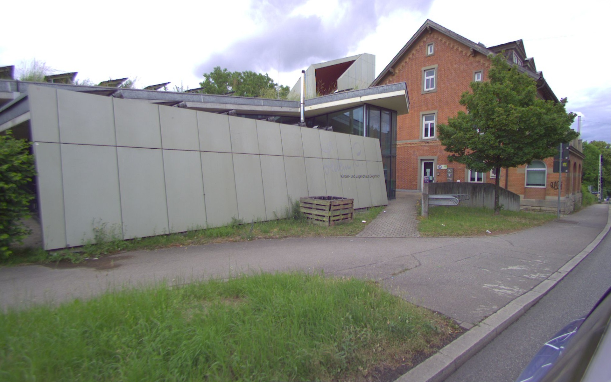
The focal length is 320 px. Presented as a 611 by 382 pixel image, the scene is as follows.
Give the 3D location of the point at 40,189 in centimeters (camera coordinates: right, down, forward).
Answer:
(-492, 5, 596)

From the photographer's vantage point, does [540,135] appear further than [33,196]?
Yes

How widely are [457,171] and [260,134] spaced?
17675 millimetres

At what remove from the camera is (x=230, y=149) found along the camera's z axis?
908cm

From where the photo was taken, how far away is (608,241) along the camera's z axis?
923 cm

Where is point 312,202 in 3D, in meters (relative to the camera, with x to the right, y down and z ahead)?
(0.35, 0.47, 10.30)

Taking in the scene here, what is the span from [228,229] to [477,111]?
1228cm

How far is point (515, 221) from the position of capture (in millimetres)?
12313

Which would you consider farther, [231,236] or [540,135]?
[540,135]

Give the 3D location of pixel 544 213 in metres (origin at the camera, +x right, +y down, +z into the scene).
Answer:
(12.08, 1.22, 15.66)

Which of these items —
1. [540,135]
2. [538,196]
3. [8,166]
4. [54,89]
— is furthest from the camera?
[538,196]

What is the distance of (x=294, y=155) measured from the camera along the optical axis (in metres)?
10.9

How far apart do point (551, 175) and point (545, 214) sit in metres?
4.85

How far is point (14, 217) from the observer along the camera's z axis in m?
6.13

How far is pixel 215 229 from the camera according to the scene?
8.07 metres

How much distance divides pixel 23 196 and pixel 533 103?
16.9m

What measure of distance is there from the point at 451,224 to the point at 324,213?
4.34 m

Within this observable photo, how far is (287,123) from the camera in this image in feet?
35.8

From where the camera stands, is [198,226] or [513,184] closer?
[198,226]

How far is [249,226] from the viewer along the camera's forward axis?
8797 millimetres

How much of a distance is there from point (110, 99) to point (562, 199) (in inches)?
894

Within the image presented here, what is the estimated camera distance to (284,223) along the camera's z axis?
9139mm

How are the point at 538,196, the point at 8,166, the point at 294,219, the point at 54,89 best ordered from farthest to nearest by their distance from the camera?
the point at 538,196
the point at 294,219
the point at 54,89
the point at 8,166
